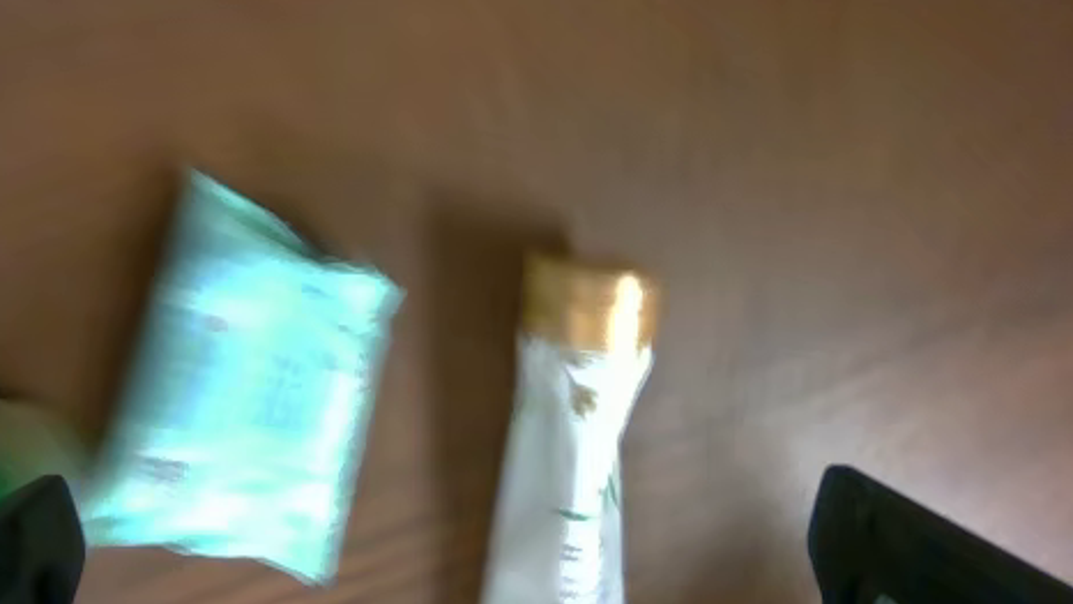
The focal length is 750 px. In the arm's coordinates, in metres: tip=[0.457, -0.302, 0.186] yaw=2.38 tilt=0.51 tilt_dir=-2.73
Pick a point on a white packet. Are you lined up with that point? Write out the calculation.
White packet: pixel (553, 575)
Spot straight below the gripper: (346, 352)
Offset right in the picture ~ 0.075 m
Offset up in the picture ~ -0.080 m
Picture right, in the arm's axes = (cos(yaw), sin(yaw)) = (cos(2.38), sin(2.38)) = (-0.724, 0.690)
Picture up, in the arm's axes = (-sin(yaw), cos(yaw)) = (-0.690, -0.724)
Move = offset right * picture right + offset up * picture up = 0.075 * (-0.724, 0.690) + (-0.080) * (-0.690, -0.724) = (0.001, 0.110) m
New position = tip + move = (0.457, -0.302) + (0.001, 0.110) = (0.458, -0.192) m
Length of the move = sqrt(0.001**2 + 0.110**2) = 0.110 m
Lined up (within 0.02 m)? 0.110 >= 0.02, so no
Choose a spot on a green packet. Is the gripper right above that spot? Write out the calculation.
Green packet: pixel (231, 455)
Spot straight below the gripper: (346, 352)
Offset right in the picture ~ -0.037 m
Offset up in the picture ~ -0.034 m
Picture right, in the arm's axes = (cos(yaw), sin(yaw)) = (cos(2.38), sin(2.38)) = (-0.724, 0.690)
Picture up, in the arm's axes = (-sin(yaw), cos(yaw)) = (-0.690, -0.724)
Move = offset right * picture right + offset up * picture up = -0.037 * (-0.724, 0.690) + (-0.034) * (-0.690, -0.724) = (0.050, -0.001) m
New position = tip + move = (0.457, -0.302) + (0.050, -0.001) = (0.507, -0.303) m
Length of the move = sqrt(0.050**2 + (-0.001)**2) = 0.050 m
Lined up (within 0.02 m)? 0.050 >= 0.02, so no
